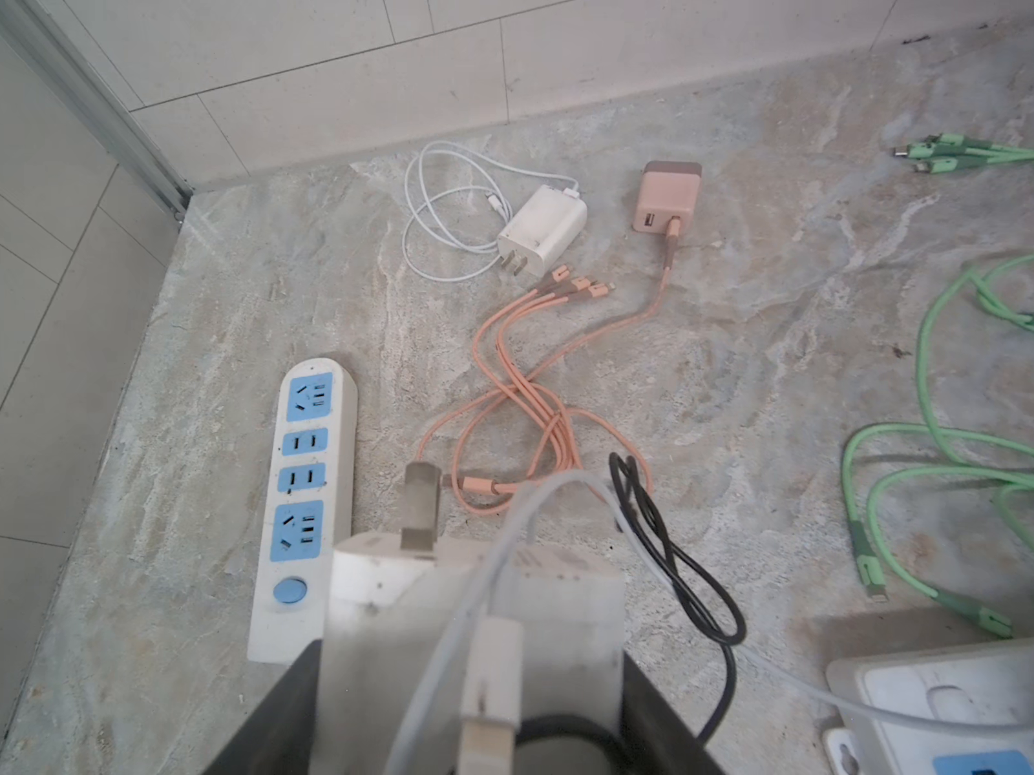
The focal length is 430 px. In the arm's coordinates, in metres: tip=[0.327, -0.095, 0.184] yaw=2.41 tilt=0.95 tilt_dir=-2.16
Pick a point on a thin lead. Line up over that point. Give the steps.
Thin lead: pixel (733, 670)
Going straight down, the gripper lands at: (455, 662)
Offset right in the picture ≈ 0.112 m
Offset up in the picture ≈ -0.008 m
Picture right, in the arm's axes = (cos(yaw), sin(yaw)) = (cos(2.41), sin(2.41)) = (-0.744, 0.668)
Picture up, in the arm's axes = (-sin(yaw), cos(yaw)) = (-0.668, -0.744)
Move = offset right × picture right + offset up × picture up = 0.112 × (-0.744, 0.668) + (-0.008) × (-0.668, -0.744) = (-0.078, 0.081) m
Goal = tip + move = (0.327, -0.095) + (-0.078, 0.081) = (0.249, -0.014) m
Distance to move = √((-0.078)² + 0.081²) = 0.112 m
Already lined up (within 0.02 m)? 0.112 ≥ 0.02, so no
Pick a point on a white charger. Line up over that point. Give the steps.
White charger: pixel (384, 582)
Going straight down, the gripper lands at: (455, 662)
Offset right in the picture ≈ -0.006 m
Offset up in the picture ≈ 0.011 m
Picture right, in the arm's axes = (cos(yaw), sin(yaw)) = (cos(2.41), sin(2.41)) = (-0.744, 0.668)
Picture up, in the arm's axes = (-sin(yaw), cos(yaw)) = (-0.668, -0.744)
Move = offset right × picture right + offset up × picture up = -0.006 × (-0.744, 0.668) + 0.011 × (-0.668, -0.744) = (-0.003, -0.012) m
Goal = tip + move = (0.327, -0.095) + (-0.003, -0.012) = (0.324, -0.107) m
Distance to move = √((-0.003)² + (-0.012)²) = 0.012 m
Already lined up (within 0.02 m)? 0.012 < 0.02, so yes
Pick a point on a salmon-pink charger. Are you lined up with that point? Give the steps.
Salmon-pink charger: pixel (668, 198)
Going straight down, the gripper lands at: (455, 662)
Offset right in the picture ≈ 0.136 m
Offset up in the picture ≈ 0.284 m
Picture right, in the arm's axes = (cos(yaw), sin(yaw)) = (cos(2.41), sin(2.41)) = (-0.744, 0.668)
Picture up, in the arm's axes = (-sin(yaw), cos(yaw)) = (-0.668, -0.744)
Move = offset right × picture right + offset up × picture up = 0.136 × (-0.744, 0.668) + 0.284 × (-0.668, -0.744) = (-0.291, -0.120) m
Goal = tip + move = (0.327, -0.095) + (-0.291, -0.120) = (0.036, -0.215) m
Distance to move = √((-0.291)² + (-0.120)²) = 0.315 m
Lined up (within 0.02 m)? 0.315 ≥ 0.02, so no
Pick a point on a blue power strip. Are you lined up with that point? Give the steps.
Blue power strip: pixel (267, 624)
Going straight down, the gripper lands at: (455, 662)
Offset right in the picture ≈ -0.143 m
Offset up in the picture ≈ 0.015 m
Picture right, in the arm's axes = (cos(yaw), sin(yaw)) = (cos(2.41), sin(2.41)) = (-0.744, 0.668)
Picture up, in the arm's axes = (-sin(yaw), cos(yaw)) = (-0.668, -0.744)
Move = offset right × picture right + offset up × picture up = -0.143 × (-0.744, 0.668) + 0.015 × (-0.668, -0.744) = (0.096, -0.107) m
Goal = tip + move = (0.327, -0.095) + (0.096, -0.107) = (0.423, -0.202) m
Distance to move = √(0.096² + (-0.107)²) = 0.144 m
Lined up (within 0.02 m)? 0.144 ≥ 0.02, so no
